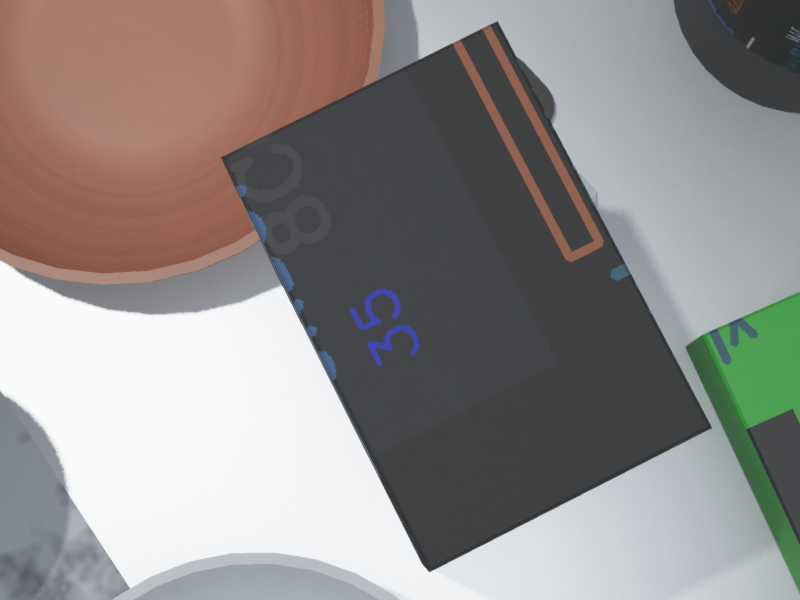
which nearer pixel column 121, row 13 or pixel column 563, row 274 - pixel column 563, row 274
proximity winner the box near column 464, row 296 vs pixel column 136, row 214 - the box near column 464, row 296
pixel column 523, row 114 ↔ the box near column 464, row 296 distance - 3.9 cm
